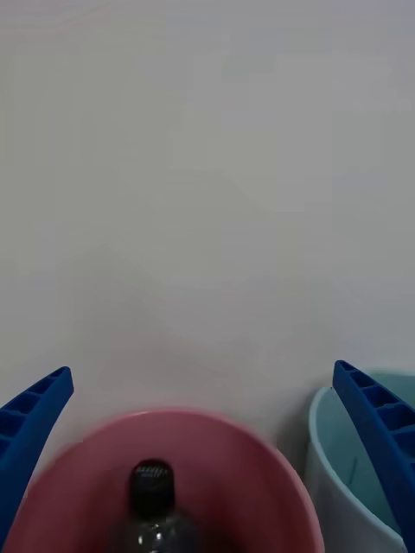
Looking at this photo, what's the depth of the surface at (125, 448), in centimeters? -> The depth is 25cm.
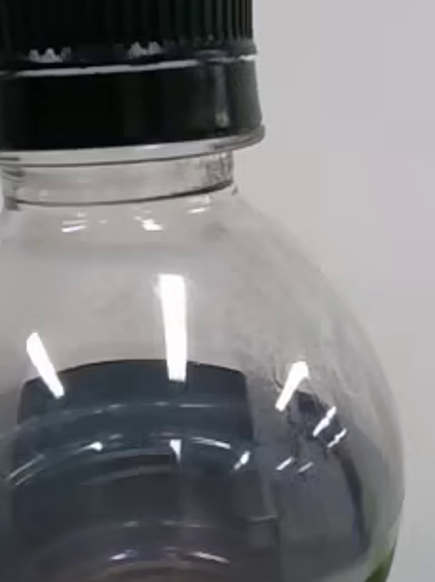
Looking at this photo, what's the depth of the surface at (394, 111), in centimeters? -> The depth is 37cm.
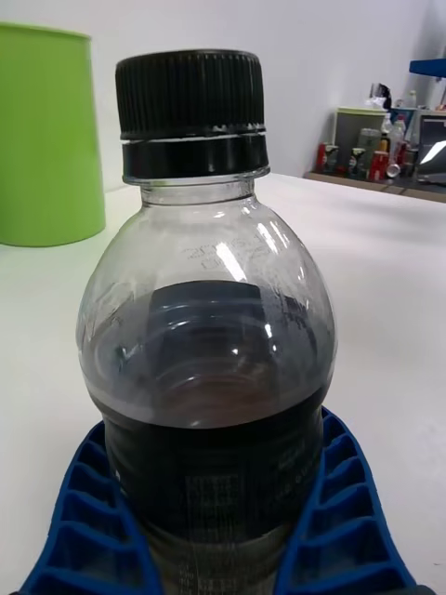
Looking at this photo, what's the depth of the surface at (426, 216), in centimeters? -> The depth is 62cm.
